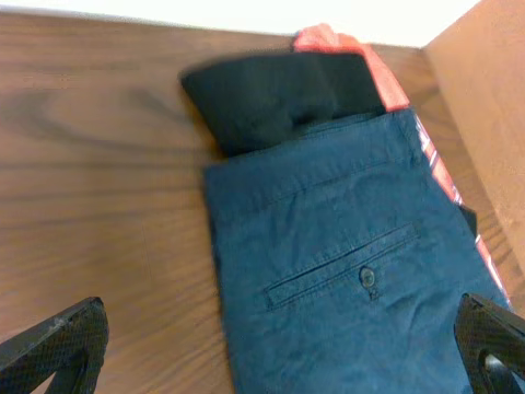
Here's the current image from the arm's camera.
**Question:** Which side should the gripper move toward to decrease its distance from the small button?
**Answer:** right

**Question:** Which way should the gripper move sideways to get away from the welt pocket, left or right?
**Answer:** left

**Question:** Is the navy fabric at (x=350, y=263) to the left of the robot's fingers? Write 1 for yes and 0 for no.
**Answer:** 0

